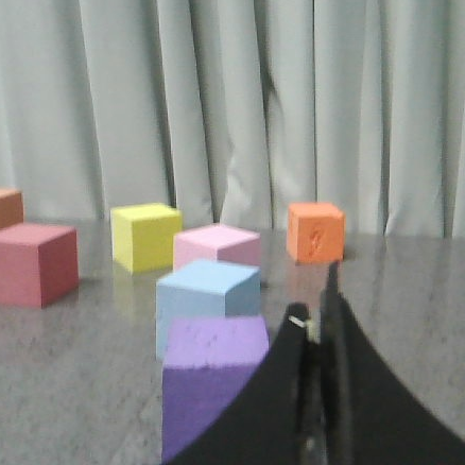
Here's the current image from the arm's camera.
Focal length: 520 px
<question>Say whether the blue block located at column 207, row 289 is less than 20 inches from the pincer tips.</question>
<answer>Yes</answer>
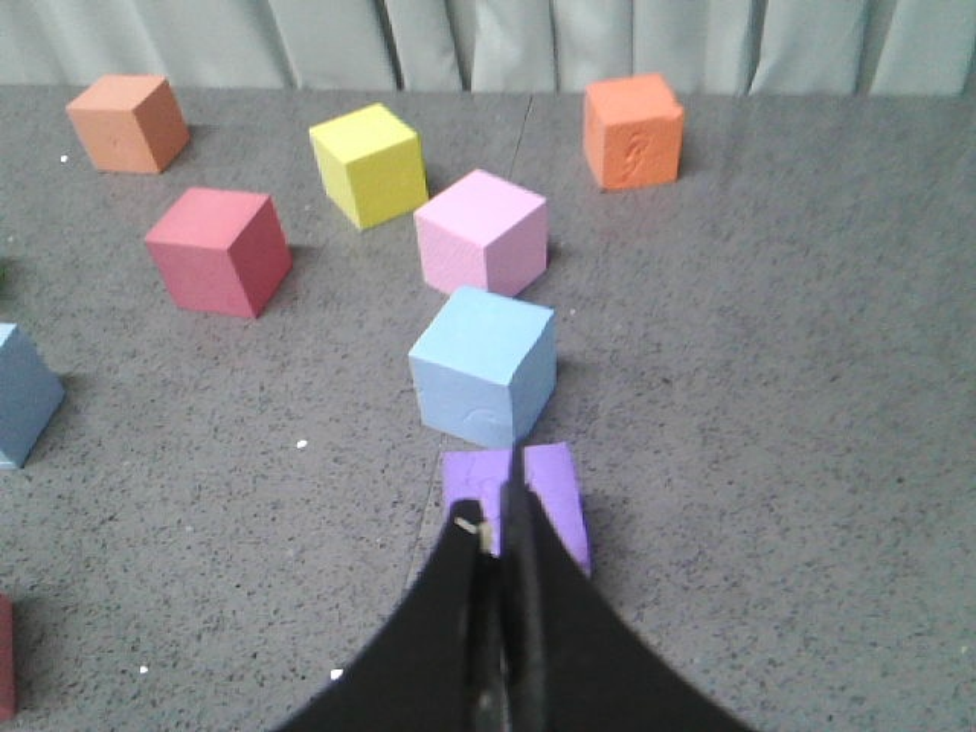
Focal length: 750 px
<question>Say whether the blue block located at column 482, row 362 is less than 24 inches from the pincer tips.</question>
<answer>Yes</answer>
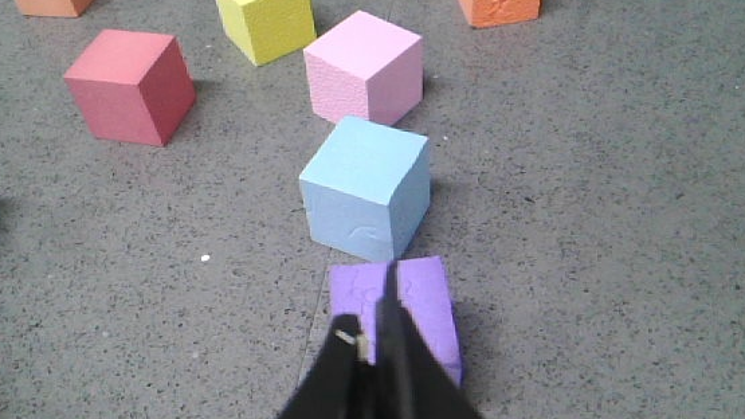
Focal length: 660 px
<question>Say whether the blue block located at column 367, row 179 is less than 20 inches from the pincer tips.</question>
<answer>Yes</answer>
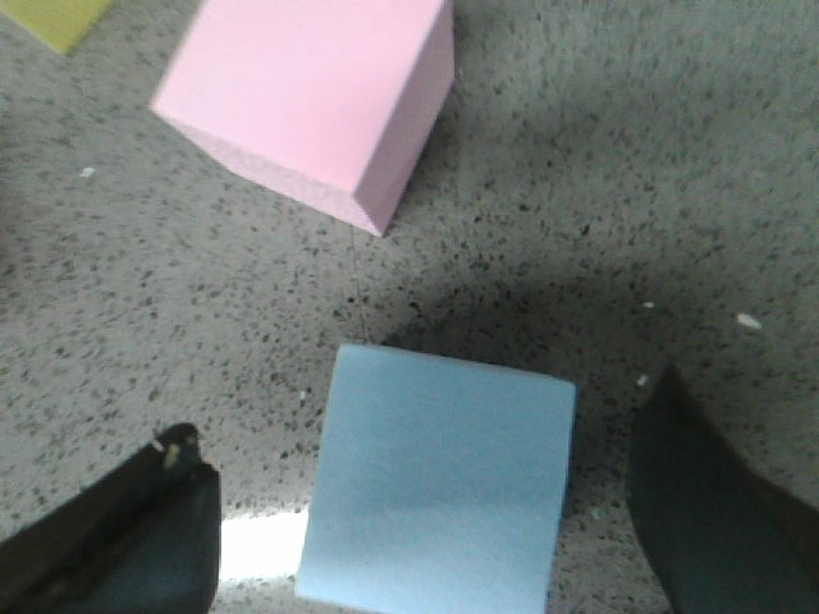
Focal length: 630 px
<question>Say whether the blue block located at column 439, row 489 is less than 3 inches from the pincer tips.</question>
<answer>Yes</answer>
